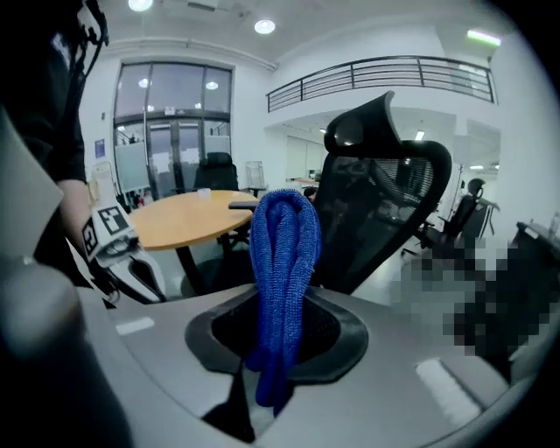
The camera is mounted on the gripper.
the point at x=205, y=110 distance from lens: 303 cm
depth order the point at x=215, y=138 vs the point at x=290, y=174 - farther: the point at x=290, y=174
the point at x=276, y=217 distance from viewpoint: 10 cm
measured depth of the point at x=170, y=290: 94 cm
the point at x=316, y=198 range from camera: 61 cm
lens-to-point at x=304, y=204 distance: 11 cm
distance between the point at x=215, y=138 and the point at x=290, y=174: 343 cm
